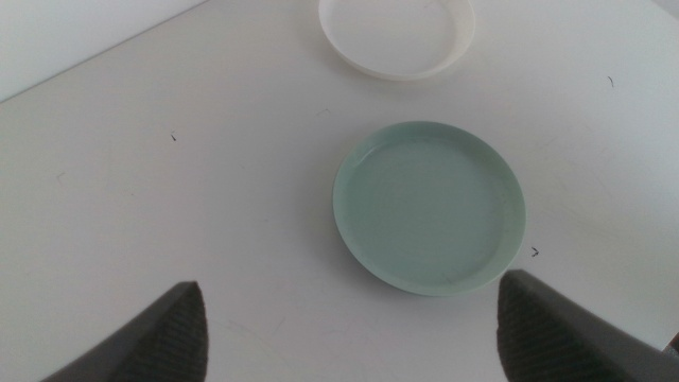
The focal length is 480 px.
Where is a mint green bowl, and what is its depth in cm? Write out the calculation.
Pixel: (430, 207)
Endpoints: (333, 209), (524, 209)
Size in the image = 524 − 333 = 191 px
Actual size ≈ 18.4 cm
Depth = focal length × actual size ÷ size in the image = 480 × 18.4 ÷ 191 = 46.2 cm
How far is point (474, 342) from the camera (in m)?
0.428
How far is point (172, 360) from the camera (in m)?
0.098
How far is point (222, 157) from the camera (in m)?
0.512
